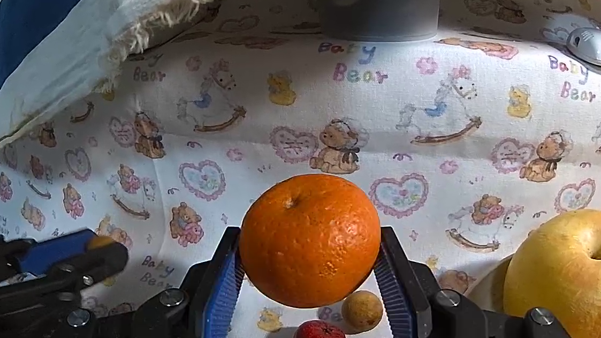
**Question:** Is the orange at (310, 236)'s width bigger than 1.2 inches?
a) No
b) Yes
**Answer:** b) Yes

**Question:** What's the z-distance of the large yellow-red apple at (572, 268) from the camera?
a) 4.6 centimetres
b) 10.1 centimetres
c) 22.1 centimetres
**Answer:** b) 10.1 centimetres

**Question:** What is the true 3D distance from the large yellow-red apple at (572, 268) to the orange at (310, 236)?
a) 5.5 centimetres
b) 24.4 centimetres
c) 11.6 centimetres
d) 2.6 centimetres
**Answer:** c) 11.6 centimetres

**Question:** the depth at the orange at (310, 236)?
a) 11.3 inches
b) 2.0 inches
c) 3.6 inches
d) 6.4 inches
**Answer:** c) 3.6 inches

